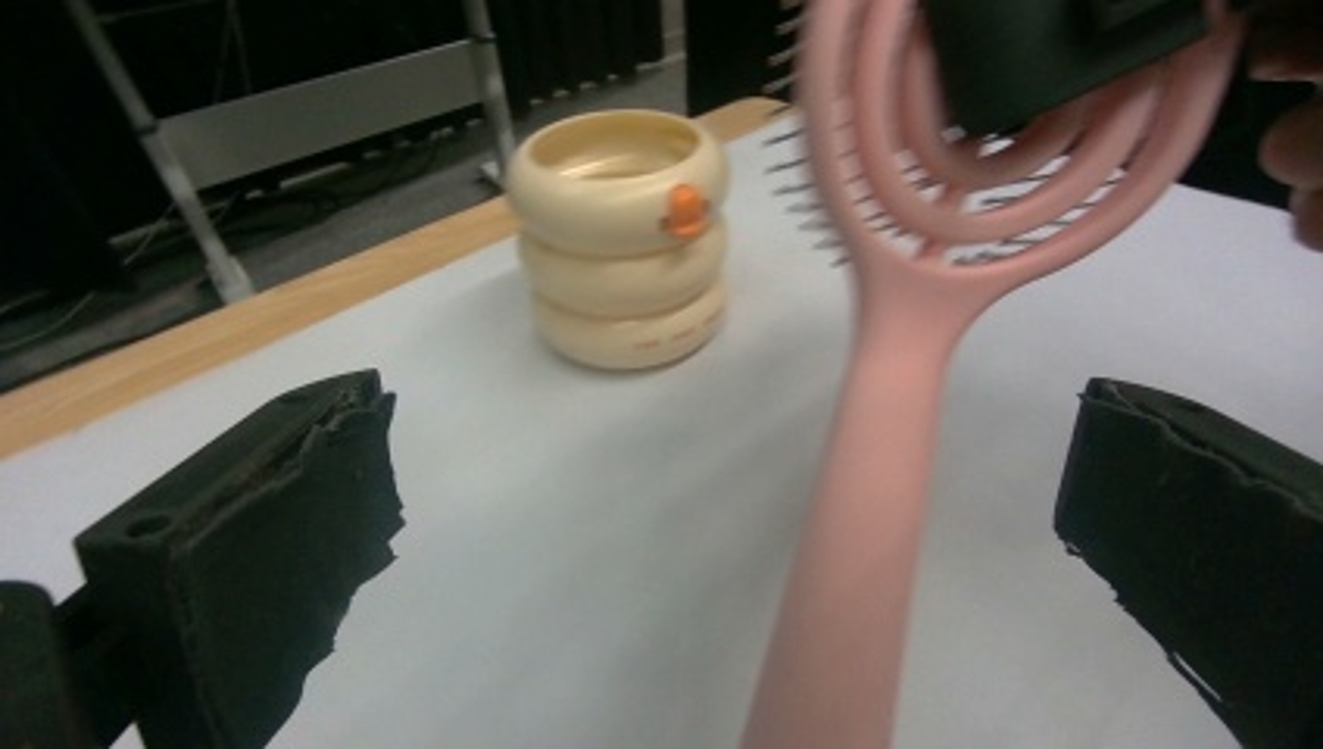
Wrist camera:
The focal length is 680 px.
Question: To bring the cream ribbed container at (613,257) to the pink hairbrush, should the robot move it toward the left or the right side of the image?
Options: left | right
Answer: right

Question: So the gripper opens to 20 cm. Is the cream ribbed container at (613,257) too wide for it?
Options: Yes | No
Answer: No

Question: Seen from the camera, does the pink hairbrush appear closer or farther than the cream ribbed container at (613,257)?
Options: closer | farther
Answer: closer

